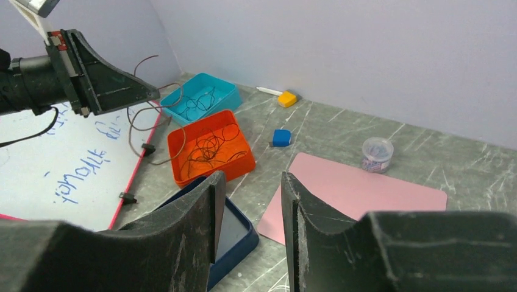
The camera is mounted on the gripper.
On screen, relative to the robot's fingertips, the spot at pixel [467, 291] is lower.
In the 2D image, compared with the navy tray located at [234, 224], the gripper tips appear higher.
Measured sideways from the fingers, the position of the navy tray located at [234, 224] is 0.054 m left.
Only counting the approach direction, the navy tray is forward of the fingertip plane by 0.143 m.
